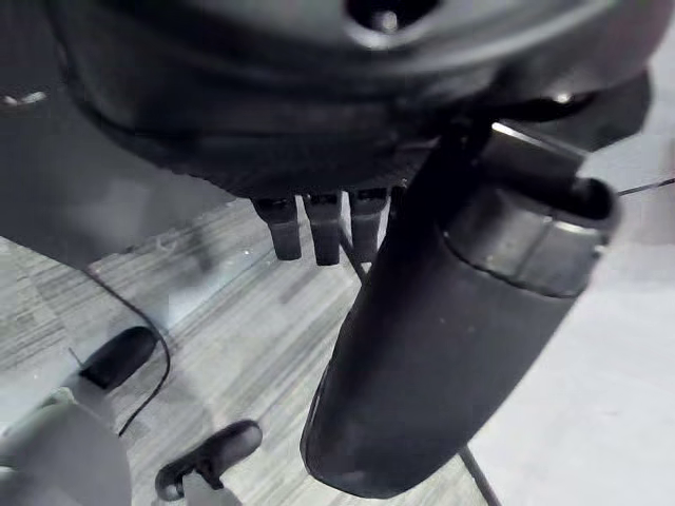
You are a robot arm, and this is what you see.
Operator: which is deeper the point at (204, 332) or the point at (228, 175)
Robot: the point at (204, 332)
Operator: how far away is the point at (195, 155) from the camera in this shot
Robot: 6.5 centimetres
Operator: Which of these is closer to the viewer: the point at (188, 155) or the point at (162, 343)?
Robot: the point at (188, 155)
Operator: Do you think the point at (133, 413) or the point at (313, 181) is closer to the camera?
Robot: the point at (313, 181)
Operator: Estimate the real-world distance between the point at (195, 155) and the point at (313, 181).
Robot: 2.8 centimetres
